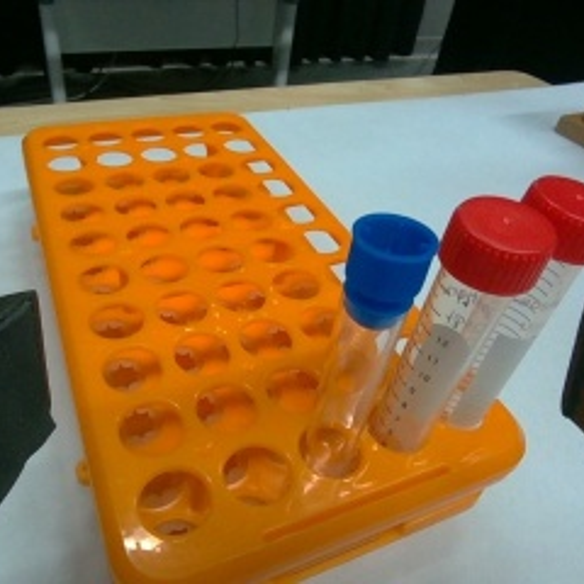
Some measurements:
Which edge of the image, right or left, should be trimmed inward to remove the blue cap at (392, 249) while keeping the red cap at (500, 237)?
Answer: left
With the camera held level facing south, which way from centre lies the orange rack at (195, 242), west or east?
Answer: east
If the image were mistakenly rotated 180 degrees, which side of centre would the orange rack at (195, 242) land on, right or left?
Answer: right
